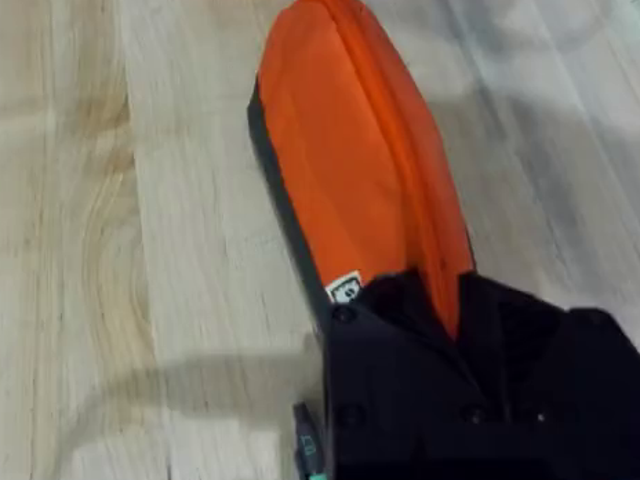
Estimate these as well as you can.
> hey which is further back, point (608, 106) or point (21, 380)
Point (608, 106)
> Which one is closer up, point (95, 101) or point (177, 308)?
Point (177, 308)
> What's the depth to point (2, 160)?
About 30.6 cm
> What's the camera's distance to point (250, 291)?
About 27.6 cm
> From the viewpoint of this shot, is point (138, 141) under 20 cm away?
No
